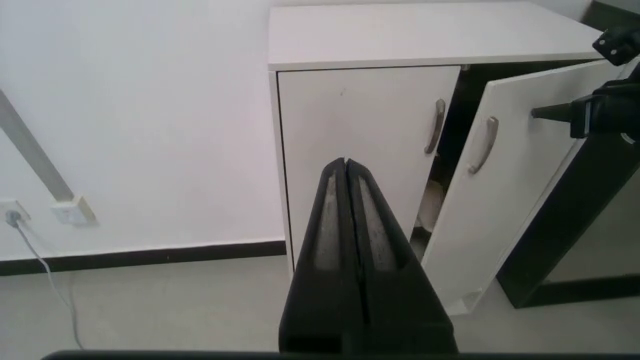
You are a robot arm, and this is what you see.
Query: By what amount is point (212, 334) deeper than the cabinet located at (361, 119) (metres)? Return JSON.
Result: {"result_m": 0.448}
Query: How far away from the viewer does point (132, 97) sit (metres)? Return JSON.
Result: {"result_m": 0.681}
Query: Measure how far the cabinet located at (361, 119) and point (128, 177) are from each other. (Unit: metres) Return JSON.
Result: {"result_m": 0.647}
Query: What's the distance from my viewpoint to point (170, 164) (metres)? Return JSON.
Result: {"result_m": 0.801}
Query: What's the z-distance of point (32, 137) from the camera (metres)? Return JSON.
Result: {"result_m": 0.717}
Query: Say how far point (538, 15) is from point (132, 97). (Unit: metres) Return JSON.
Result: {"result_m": 0.787}
